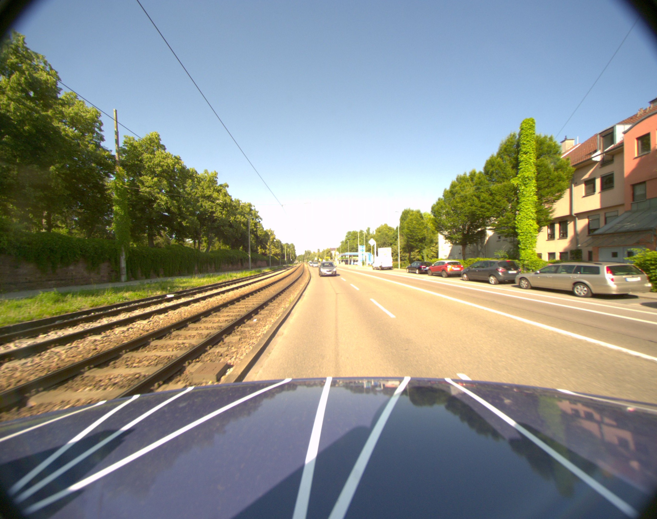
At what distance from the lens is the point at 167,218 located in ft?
85.8

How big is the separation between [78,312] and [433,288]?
15.4m

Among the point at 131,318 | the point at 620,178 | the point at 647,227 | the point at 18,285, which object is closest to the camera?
the point at 131,318

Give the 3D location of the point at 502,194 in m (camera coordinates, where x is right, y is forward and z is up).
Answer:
(13.17, 17.60, 5.16)

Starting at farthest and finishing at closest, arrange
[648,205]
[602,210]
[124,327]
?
[602,210] → [648,205] → [124,327]

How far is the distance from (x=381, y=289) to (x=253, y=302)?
22.9ft

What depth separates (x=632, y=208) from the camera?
14.2 meters

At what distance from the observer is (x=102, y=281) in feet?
51.5

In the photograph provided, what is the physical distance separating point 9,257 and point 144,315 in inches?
391

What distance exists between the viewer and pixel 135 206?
77.5 ft

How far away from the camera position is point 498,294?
38.0ft

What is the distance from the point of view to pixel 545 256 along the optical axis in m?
21.5

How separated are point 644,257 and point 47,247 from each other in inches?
1161

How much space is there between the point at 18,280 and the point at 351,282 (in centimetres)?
1819

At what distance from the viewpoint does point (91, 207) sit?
20.1m

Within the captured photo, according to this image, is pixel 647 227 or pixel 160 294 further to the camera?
pixel 647 227

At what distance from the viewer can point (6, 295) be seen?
430 inches

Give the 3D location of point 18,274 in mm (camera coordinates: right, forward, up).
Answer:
(-15550, 11515, -612)

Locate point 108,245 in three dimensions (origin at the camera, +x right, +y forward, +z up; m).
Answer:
(-15.31, 15.99, 1.16)

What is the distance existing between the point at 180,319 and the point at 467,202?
85.8 feet

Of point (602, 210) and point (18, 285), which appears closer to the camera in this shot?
point (18, 285)

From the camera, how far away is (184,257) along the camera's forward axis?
23755 millimetres

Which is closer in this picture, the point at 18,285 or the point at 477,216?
the point at 18,285
